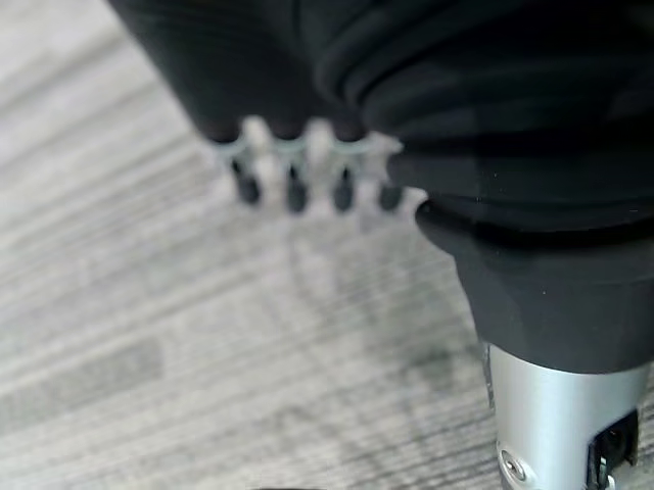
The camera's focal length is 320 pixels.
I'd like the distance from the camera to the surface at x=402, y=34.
approx. 0.056 metres
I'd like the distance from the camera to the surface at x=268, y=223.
approx. 0.303 metres
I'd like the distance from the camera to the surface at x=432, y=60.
approx. 0.057 metres
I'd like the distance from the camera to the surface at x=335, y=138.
approx. 0.134 metres
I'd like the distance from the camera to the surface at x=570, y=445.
approx. 0.093 metres
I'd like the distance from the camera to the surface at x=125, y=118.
approx. 0.362 metres
